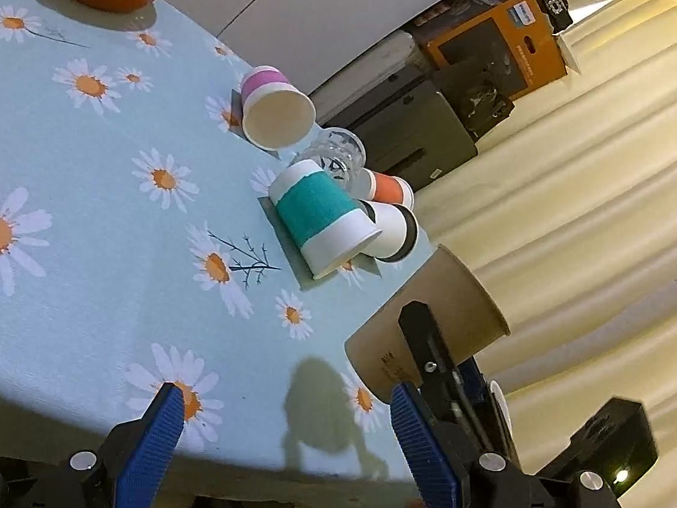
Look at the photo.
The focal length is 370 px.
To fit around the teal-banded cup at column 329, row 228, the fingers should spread sixty millimetres.
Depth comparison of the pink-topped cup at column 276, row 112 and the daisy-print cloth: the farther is the pink-topped cup.
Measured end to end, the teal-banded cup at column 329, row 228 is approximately ninety-six millimetres.
